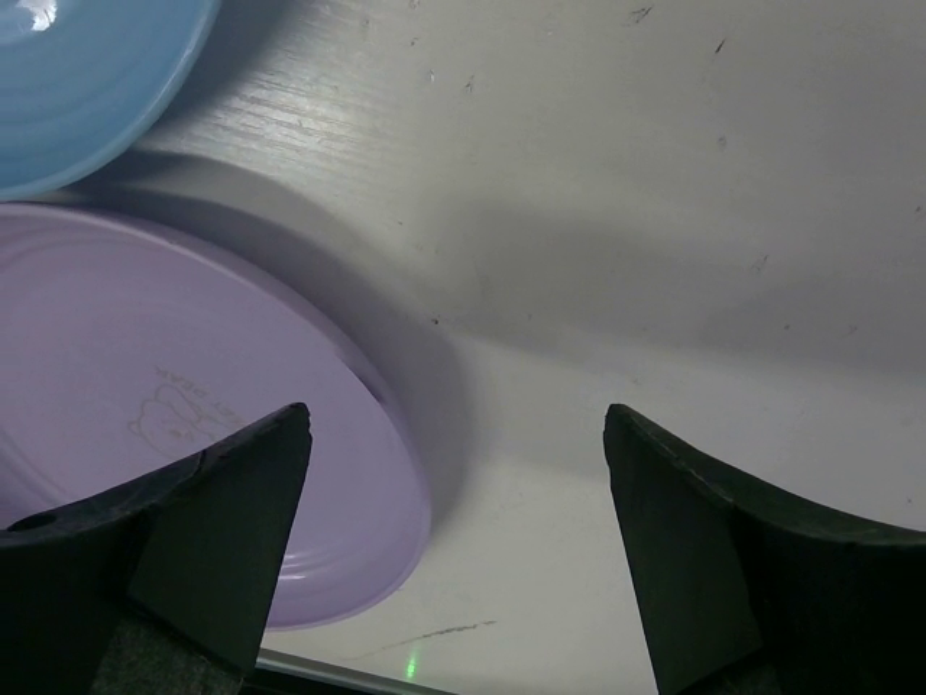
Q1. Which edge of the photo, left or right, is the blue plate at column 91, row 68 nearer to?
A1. left

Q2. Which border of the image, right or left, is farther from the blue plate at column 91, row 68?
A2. right

